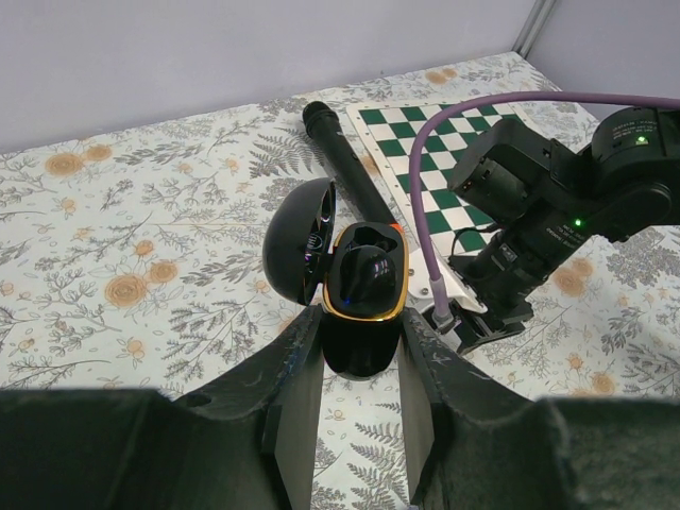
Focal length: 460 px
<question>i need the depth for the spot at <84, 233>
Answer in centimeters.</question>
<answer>Maybe 51.6cm.</answer>
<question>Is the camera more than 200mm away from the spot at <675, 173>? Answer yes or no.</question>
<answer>yes</answer>
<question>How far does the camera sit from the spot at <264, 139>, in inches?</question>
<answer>Approximately 25.7in.</answer>
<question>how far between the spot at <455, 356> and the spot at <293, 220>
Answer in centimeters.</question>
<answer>Close to 5.2cm.</answer>
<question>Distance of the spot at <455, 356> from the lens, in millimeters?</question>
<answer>Roughly 98mm from the viewpoint.</answer>
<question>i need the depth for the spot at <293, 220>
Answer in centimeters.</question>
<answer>About 11.8cm.</answer>
